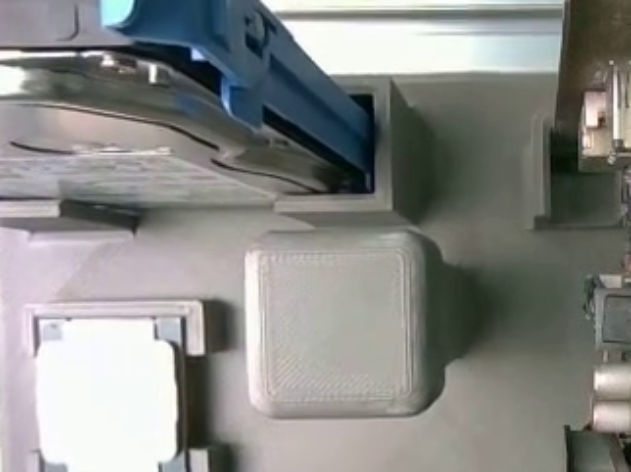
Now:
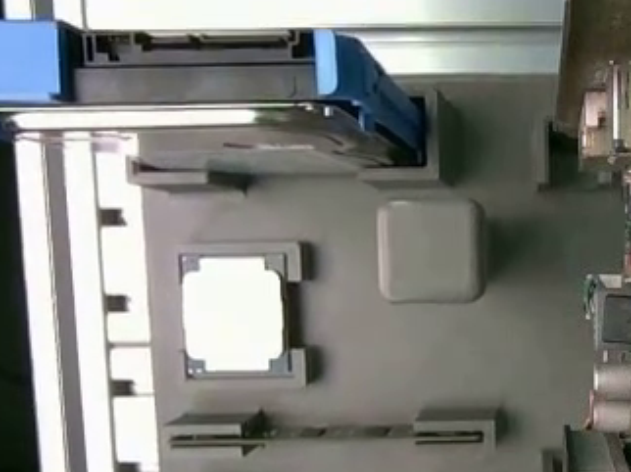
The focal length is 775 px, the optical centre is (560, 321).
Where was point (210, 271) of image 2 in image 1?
[77, 340]
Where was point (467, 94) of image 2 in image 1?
[439, 98]
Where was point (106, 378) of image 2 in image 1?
out of view
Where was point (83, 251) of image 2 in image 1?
out of view
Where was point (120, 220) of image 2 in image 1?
out of view
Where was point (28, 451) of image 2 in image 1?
out of view
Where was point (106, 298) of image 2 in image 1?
out of view
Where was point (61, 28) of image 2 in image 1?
out of view
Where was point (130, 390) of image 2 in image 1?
out of view
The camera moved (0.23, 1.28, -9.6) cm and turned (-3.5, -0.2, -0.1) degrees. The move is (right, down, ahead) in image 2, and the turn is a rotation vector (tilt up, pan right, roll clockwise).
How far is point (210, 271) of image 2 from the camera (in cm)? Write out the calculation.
Same point in image 1: (77, 340)
Lens distortion: small
Corrected for the turn = (77, 340) rotated by (3.5, 0.2, 0.1) degrees = (81, 292)
Parallax in x = 81 - 210 = -129 px
Pixels from centre = 81 - 560 = -479 px
Depth = (focal length × move right - pixels from centre × move ahead) / parallax = (775 × 0.23 - (-479) × (-9.6)) / (-129) = (178.25 - 4598.4) / (-129) = -4420.15 / (-129) = 34.3 cm
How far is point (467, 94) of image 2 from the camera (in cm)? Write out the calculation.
Same point in image 1: (439, 98)
Lens distortion: small
Corrected for the turn = (439, 98) rotated by (3.5, 0.2, 0.1) degrees = (440, 46)
Parallax in y = 46 - 94 = -48 px
Pixels from centre = 46 - 321 = -275 px
Depth = (focal length × move down - pixels from centre × move ahead) / parallax = (775 × 1.28 - (-275) × (-9.6)) / (-48) = (992 - 2640) / (-48) = -1648 / (-48) = 34.3 cm
